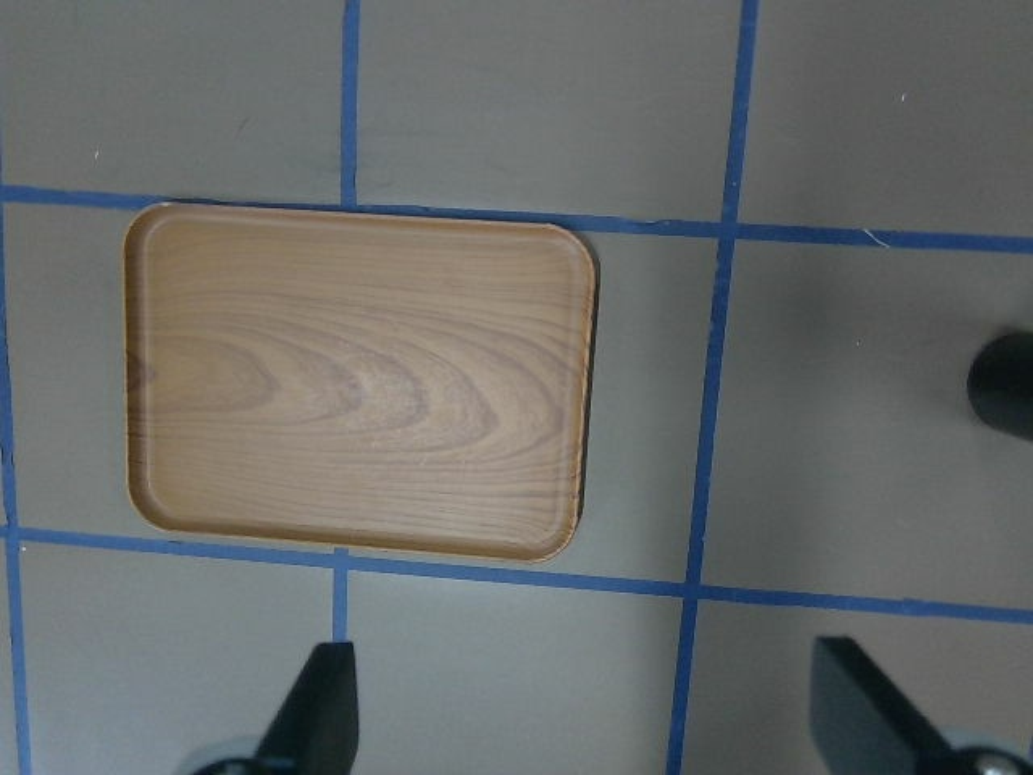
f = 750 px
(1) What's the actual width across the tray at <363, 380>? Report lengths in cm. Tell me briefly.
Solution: 22.4 centimeters or so.
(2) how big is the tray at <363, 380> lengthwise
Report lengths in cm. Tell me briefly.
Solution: Maybe 31.5 centimeters.
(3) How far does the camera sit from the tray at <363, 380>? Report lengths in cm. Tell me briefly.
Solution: Roughly 50.4 centimeters.
